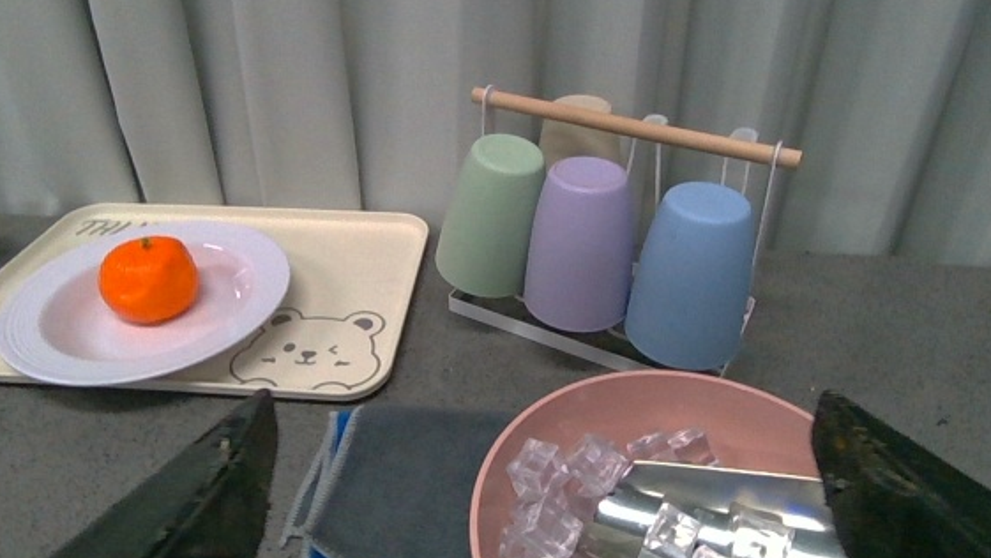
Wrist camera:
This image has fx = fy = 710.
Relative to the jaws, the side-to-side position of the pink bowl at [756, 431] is 5.7 inches right.
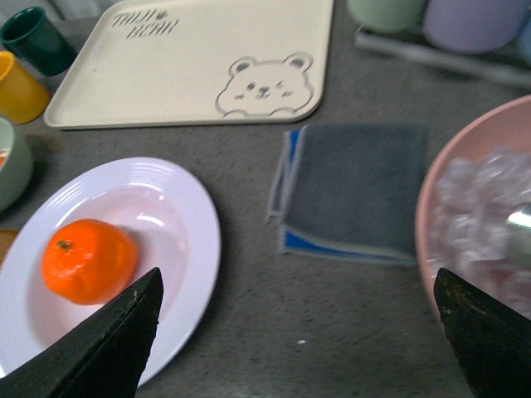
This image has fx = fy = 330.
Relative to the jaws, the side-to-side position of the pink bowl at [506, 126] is 5.6 inches right.
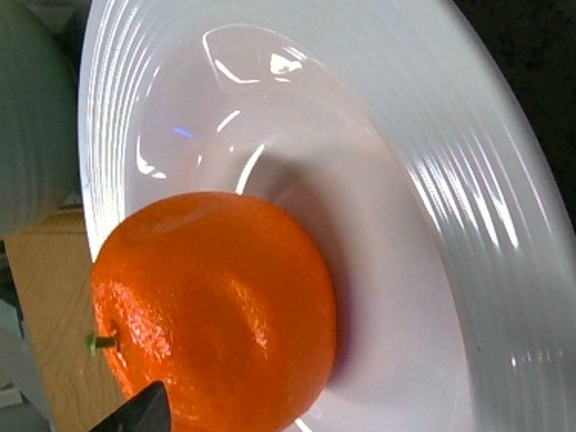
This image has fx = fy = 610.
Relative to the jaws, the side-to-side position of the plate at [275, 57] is 1.1 inches left.
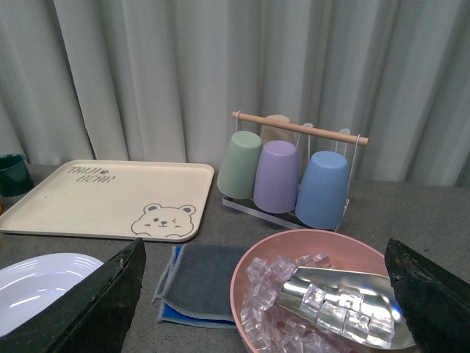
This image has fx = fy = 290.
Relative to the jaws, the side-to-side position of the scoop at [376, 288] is 5.5 inches right.
